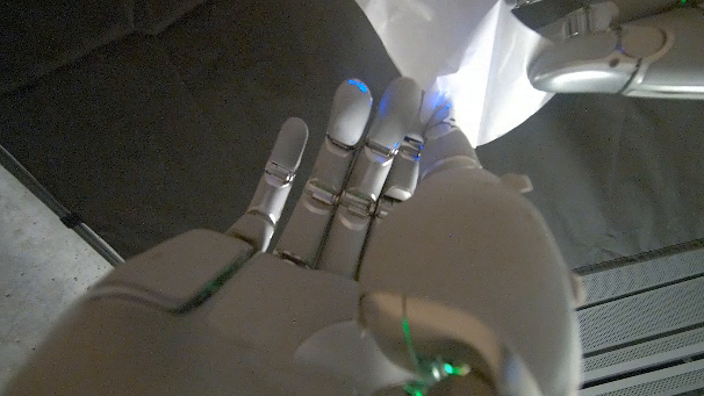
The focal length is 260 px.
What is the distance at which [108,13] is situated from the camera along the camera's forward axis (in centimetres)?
40.7

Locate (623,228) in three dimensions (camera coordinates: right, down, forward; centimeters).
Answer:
(65.4, 6.8, 60.7)

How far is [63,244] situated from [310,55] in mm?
689

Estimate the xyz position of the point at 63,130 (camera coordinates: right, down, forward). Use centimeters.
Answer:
(-52.1, -11.1, 48.2)

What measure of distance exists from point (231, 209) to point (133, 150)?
0.20 metres

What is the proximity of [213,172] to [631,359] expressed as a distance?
165.8 cm

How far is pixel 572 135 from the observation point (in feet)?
1.69

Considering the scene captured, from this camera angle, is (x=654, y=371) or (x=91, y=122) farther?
(x=654, y=371)

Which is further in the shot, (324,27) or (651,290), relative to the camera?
(651,290)

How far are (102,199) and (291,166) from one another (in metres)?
0.63

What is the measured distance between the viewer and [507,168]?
0.54 m

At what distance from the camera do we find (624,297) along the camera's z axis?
1.15 metres

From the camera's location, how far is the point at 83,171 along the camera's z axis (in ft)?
1.70

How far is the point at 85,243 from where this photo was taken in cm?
64.0

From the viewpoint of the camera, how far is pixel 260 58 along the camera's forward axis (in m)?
0.44

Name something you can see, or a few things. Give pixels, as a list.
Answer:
- label (462, 56)

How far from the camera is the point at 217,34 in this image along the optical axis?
0.42m

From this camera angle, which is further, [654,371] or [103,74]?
[654,371]
